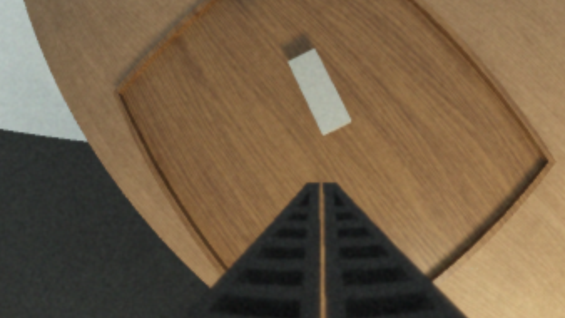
Align with the tray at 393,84: left or right?
(A) left (B) right
B
Lining up with the block — what's the left/right and up/down move for the gripper?
0.0 cm left and 1.8 cm up.
Left or right of the claw is the surface at 154,154?
(A) left (B) right
A
Is it an upward or downward move in the gripper's image to point at the tray?
(A) down (B) up
B
